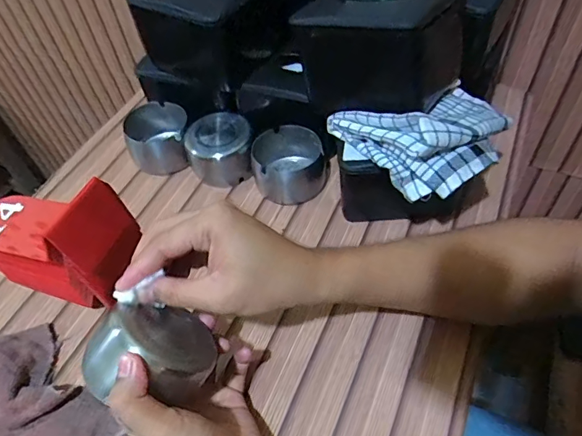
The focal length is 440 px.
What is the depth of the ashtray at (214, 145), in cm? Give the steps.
Edges: (220, 111), (220, 188)
Real size ≈ 9.1 cm
Apparent size = 188 − 111 = 77 px
Distance = focal length × real size ÷ apparent size = 440 × 9.1 ÷ 77 = 52.0 cm
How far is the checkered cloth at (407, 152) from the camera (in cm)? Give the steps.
Edges: (343, 160), (510, 124)
Real size ≈ 16.0 cm
Apparent size = √((510 − 343)² + (160 − 124)²) = 171 px
Distance = focal length × real size ÷ apparent size = 440 × 16.0 ÷ 171 = 41.2 cm
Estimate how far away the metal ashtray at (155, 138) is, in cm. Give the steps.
Edges: (156, 102), (156, 176)
Real size ≈ 9.4 cm
Apparent size = 176 − 102 = 74 px
Distance = focal length × real size ÷ apparent size = 440 × 9.4 ÷ 74 = 55.9 cm
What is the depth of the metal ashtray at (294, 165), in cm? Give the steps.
Edges: (289, 124), (289, 205)
Real size ≈ 9.5 cm
Apparent size = 205 − 124 = 81 px
Distance = focal length × real size ÷ apparent size = 440 × 9.5 ÷ 81 = 51.6 cm
